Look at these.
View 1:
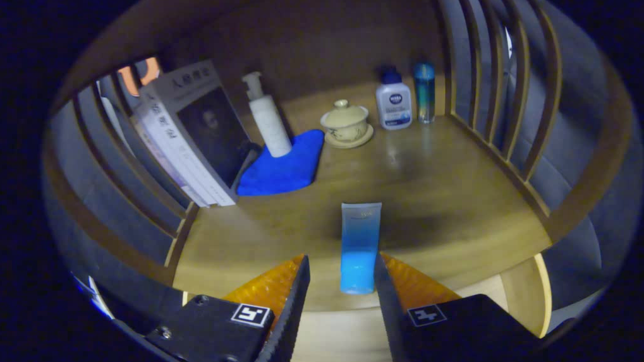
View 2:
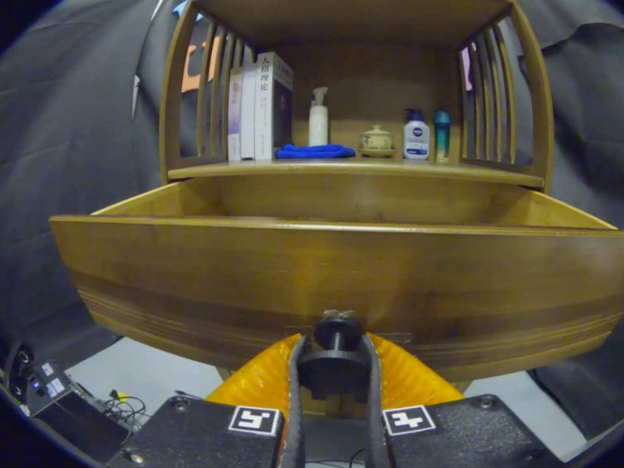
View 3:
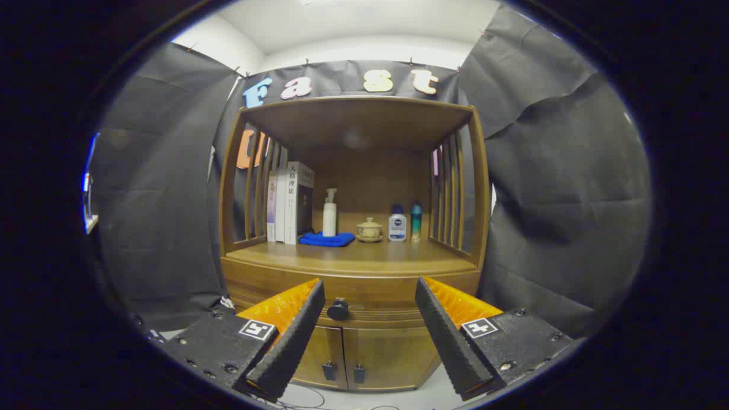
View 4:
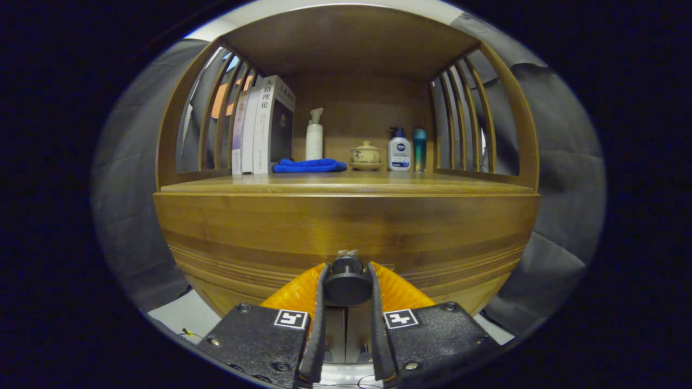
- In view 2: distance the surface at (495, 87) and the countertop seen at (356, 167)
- Around 14.4 in.
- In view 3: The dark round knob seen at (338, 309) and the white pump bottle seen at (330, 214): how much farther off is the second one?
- Around 16.3 in.
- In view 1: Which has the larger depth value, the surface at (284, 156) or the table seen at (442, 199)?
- The surface at (284, 156).
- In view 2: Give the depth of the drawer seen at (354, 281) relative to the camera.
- Around 5.6 in.
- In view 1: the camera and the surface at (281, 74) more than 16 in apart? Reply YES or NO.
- NO.
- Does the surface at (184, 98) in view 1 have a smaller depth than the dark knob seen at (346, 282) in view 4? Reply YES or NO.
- NO.
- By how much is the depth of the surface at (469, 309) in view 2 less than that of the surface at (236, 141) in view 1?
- 9.0 in.
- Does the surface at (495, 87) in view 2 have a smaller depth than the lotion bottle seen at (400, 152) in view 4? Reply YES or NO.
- YES.
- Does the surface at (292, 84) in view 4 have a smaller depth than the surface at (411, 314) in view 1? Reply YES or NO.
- NO.
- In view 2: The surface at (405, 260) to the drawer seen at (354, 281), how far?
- Around 1.2 in.
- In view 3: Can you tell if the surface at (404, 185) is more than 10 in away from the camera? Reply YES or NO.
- YES.
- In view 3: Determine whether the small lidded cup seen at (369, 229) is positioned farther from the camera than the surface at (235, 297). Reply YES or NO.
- YES.
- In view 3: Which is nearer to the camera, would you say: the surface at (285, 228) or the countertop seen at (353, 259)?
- The countertop seen at (353, 259).
